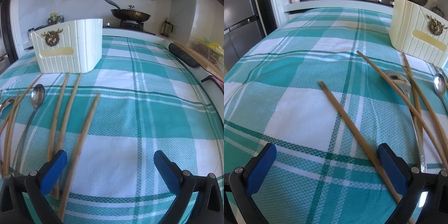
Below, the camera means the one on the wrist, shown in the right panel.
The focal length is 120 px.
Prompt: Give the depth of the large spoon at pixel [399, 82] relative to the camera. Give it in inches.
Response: About 6.1 inches

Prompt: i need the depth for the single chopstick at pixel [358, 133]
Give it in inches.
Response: About 4.8 inches

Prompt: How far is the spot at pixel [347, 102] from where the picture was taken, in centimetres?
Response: About 14.3 centimetres

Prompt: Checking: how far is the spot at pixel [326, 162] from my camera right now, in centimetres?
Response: About 10.6 centimetres

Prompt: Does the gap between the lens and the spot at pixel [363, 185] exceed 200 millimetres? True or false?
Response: False

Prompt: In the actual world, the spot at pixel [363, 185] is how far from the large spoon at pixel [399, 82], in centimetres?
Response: About 14.2 centimetres

